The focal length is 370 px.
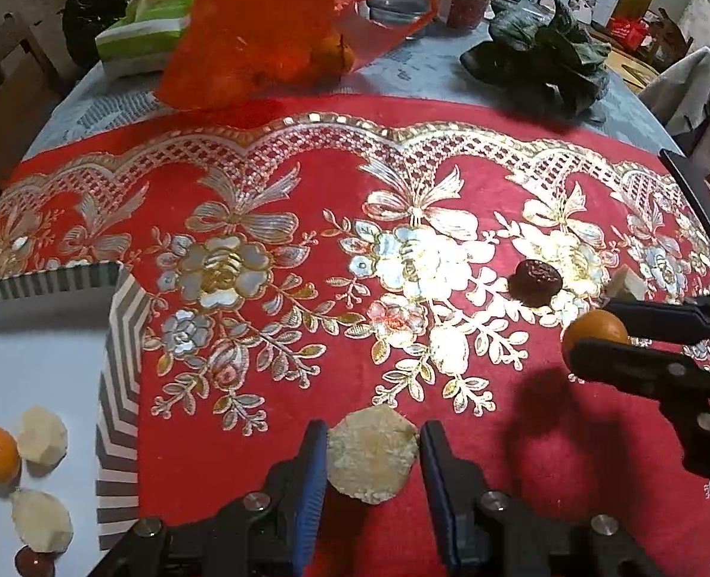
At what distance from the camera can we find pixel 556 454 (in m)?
0.149

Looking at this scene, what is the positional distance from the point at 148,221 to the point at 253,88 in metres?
0.144

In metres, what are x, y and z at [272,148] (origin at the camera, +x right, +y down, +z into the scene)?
(-0.057, -0.098, 0.239)

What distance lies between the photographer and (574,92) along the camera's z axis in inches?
11.73

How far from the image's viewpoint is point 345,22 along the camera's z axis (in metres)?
0.287

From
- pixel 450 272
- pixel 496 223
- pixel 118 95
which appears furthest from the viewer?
pixel 118 95

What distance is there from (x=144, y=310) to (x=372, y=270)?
0.401ft

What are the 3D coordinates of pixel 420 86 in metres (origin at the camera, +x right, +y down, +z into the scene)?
(0.060, -0.197, 0.312)

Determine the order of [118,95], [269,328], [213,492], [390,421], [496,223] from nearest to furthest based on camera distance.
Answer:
[390,421] < [213,492] < [269,328] < [496,223] < [118,95]

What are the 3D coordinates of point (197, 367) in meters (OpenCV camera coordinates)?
(-0.077, 0.036, 0.163)

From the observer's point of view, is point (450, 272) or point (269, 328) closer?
point (269, 328)

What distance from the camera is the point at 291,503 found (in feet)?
0.241

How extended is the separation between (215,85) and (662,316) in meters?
0.330

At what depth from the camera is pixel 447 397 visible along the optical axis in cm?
16.3

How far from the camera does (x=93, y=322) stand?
167 mm

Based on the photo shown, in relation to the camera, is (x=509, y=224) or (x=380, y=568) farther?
(x=509, y=224)

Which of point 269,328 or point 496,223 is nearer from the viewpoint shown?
point 269,328

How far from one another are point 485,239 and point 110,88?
1.431 feet

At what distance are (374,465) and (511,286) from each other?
13.6 centimetres

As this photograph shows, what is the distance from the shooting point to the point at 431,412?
15.9 cm

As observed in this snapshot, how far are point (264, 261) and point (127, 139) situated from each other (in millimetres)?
191

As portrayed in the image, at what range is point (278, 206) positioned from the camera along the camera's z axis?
0.213 m

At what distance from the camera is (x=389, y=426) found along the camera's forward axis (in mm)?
110
